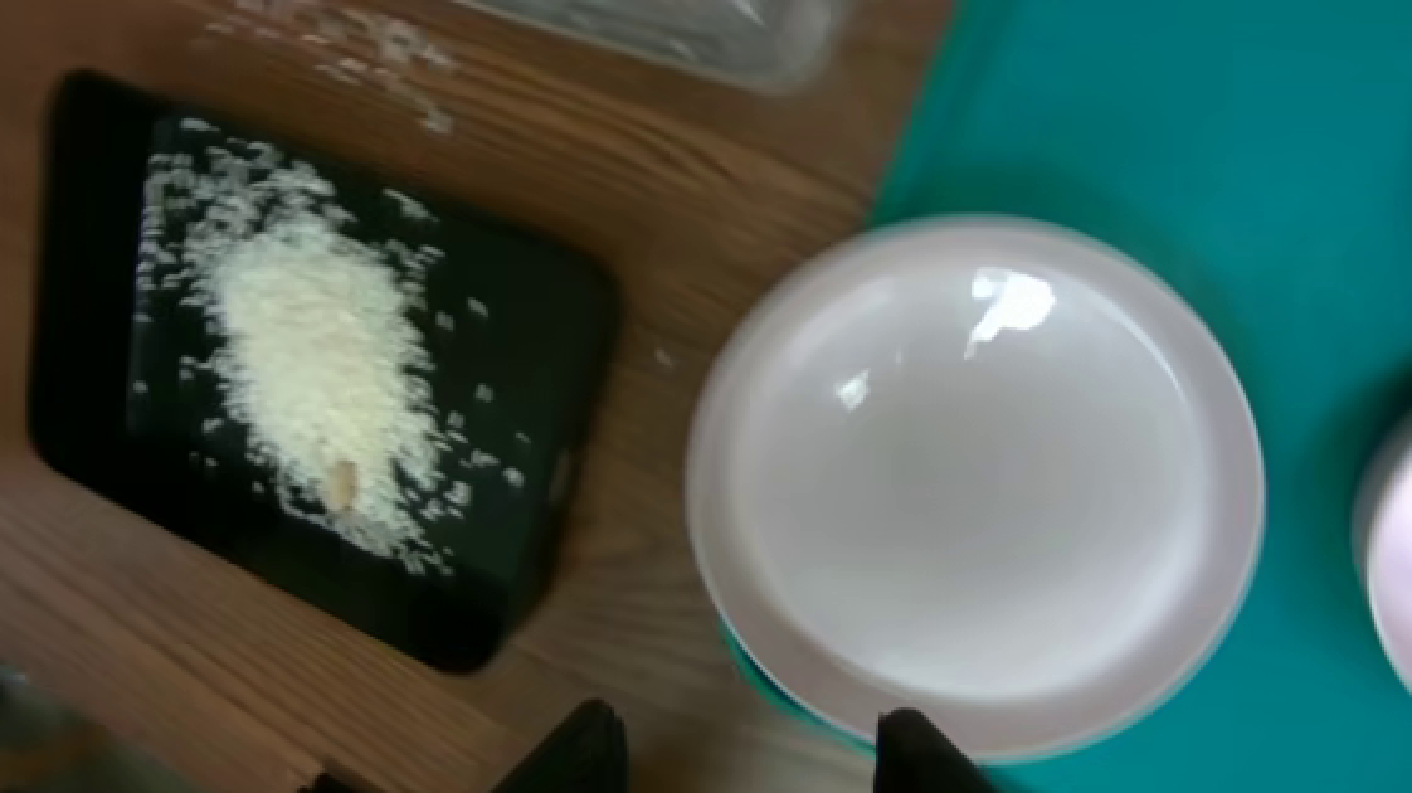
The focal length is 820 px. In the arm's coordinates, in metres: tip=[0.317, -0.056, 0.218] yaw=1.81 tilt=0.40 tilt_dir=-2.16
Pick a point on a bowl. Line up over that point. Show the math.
Bowl: pixel (977, 469)
Going straight down, the gripper lands at: (910, 458)
Gap right in the picture: about 0.024 m
Gap up in the picture: about -0.003 m
Picture right, in the arm's axes = (cos(yaw), sin(yaw)) = (cos(1.81), sin(1.81)) = (-0.237, 0.972)
Picture up, in the arm's axes = (-sin(yaw), cos(yaw)) = (-0.972, -0.237)
Move = gap right * picture right + gap up * picture up = 0.024 * (-0.237, 0.972) + (-0.003) * (-0.972, -0.237) = (-0.003, 0.024) m
Goal = tip + move = (0.317, -0.056) + (-0.003, 0.024) = (0.314, -0.032) m
Distance to move = sqrt((-0.003)^2 + 0.024^2) = 0.024 m
Lined up already (within 0.02 m)? 0.024 >= 0.02, so no
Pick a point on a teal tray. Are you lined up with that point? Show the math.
Teal tray: pixel (1272, 139)
Going straight down, the gripper lands at: (910, 458)
Gap right in the picture: about 0.106 m
Gap up in the picture: about 0.107 m
Picture right, in the arm's axes = (cos(yaw), sin(yaw)) = (cos(1.81), sin(1.81)) = (-0.237, 0.972)
Picture up, in the arm's axes = (-sin(yaw), cos(yaw)) = (-0.972, -0.237)
Move = gap right * picture right + gap up * picture up = 0.106 * (-0.237, 0.972) + 0.107 * (-0.972, -0.237) = (-0.129, 0.078) m
Goal = tip + move = (0.317, -0.056) + (-0.129, 0.078) = (0.188, 0.022) m
Distance to move = sqrt((-0.129)^2 + 0.078^2) = 0.151 m
Lined up (within 0.02 m)? 0.151 >= 0.02, so no
